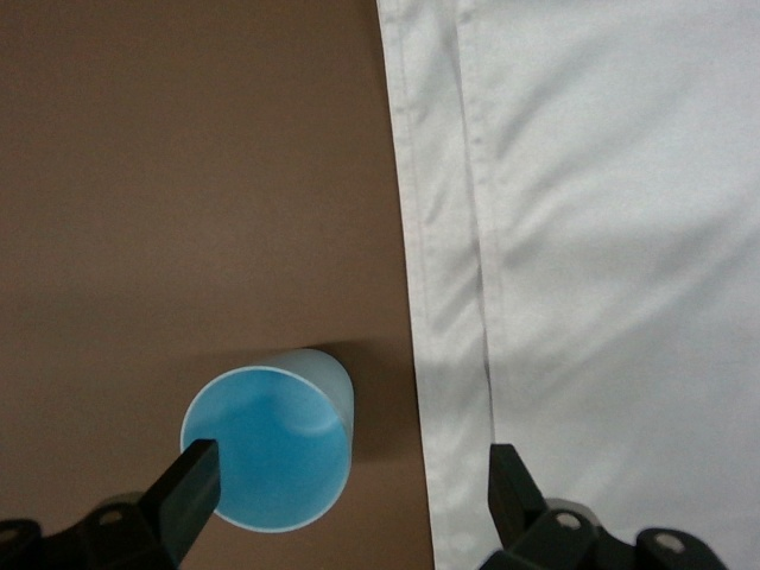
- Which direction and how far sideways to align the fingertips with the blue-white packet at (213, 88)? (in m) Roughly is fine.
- This photo doesn't show any blue-white packet.
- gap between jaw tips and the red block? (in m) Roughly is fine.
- I can't answer that: there isn't a red block in the photo.
